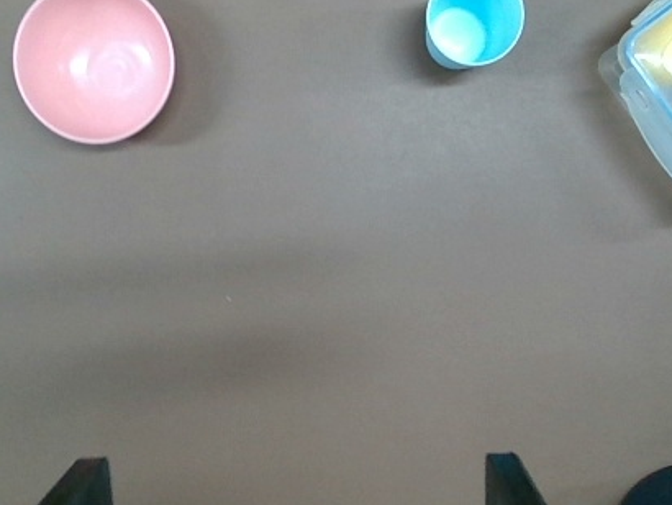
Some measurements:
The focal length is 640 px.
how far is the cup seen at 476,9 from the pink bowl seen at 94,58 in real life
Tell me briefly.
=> roughly 33.9 cm
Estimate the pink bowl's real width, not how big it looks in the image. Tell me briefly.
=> I'd say 13.2 cm.
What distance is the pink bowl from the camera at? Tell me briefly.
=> The pink bowl sits about 55.8 cm away.
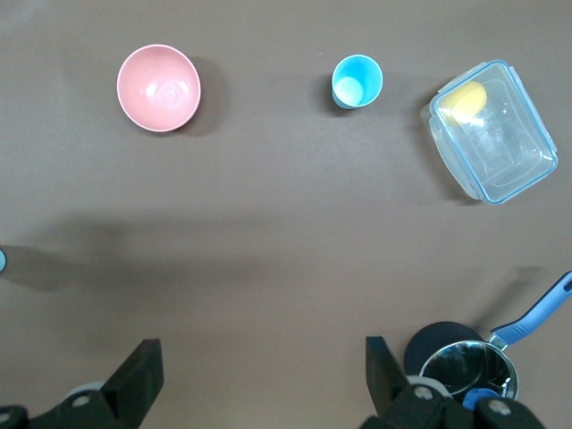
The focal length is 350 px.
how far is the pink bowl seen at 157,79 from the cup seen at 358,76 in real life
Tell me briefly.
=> roughly 33.8 cm
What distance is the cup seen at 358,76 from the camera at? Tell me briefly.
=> The cup seen at 358,76 sits about 57.7 cm away.
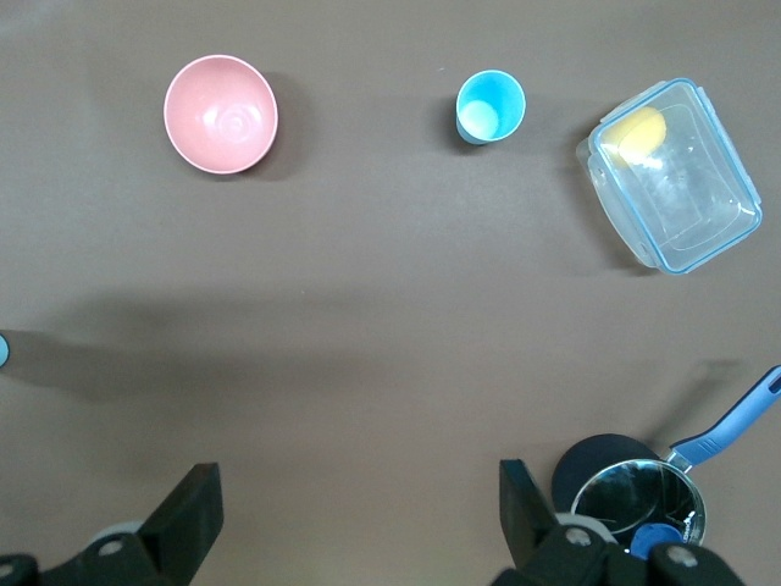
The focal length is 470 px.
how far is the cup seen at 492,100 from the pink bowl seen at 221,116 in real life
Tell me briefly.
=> roughly 33.7 cm
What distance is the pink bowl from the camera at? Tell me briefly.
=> The pink bowl sits about 58.7 cm away.
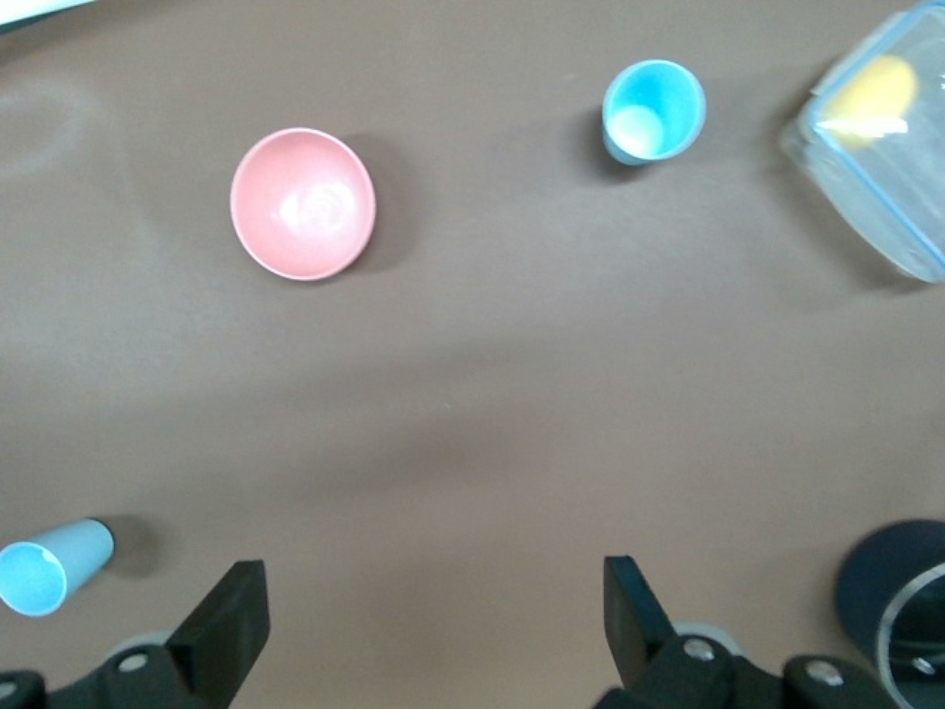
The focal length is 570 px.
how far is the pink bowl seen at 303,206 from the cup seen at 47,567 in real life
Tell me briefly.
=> roughly 46.8 cm
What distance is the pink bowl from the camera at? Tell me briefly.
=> The pink bowl sits about 55.4 cm away.
